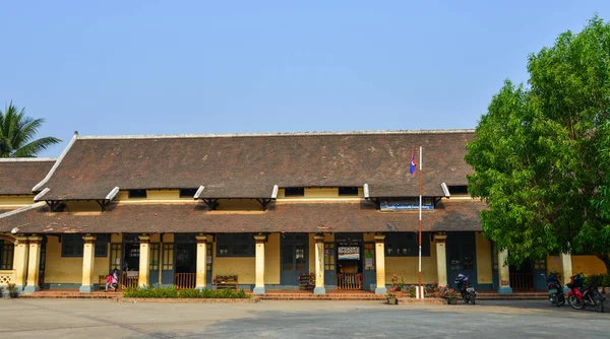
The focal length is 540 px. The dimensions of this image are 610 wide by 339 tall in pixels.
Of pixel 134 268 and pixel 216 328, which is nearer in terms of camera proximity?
pixel 216 328

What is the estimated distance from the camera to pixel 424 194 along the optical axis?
2372 centimetres

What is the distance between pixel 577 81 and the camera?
51.2 feet

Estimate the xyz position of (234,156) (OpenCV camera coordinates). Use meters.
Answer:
(-3.75, -0.67, 28.62)

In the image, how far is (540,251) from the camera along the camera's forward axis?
16.4 m

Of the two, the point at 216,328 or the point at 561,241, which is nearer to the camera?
the point at 216,328

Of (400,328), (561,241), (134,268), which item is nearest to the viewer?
(400,328)

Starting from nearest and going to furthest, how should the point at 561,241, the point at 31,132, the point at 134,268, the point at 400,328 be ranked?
the point at 400,328
the point at 561,241
the point at 134,268
the point at 31,132

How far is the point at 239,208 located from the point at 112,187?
6371 millimetres

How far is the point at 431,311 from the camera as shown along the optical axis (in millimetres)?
16188

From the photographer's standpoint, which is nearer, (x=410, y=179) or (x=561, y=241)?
(x=561, y=241)

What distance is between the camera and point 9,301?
816 inches

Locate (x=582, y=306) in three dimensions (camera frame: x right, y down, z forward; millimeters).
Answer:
(8590, 4240, 16734)

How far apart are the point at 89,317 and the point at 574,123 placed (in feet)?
49.5

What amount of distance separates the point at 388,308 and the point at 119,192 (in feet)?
49.4

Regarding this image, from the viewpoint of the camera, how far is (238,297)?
19.9 metres

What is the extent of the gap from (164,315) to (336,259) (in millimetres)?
11417

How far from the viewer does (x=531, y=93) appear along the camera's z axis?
17.6 m

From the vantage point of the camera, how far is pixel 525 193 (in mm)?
16328

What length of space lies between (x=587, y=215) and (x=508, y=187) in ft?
7.67

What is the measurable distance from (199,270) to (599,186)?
1582 cm

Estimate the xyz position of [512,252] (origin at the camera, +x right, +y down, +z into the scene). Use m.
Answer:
(6.69, 2.67, 17.36)

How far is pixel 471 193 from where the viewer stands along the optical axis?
1998 centimetres
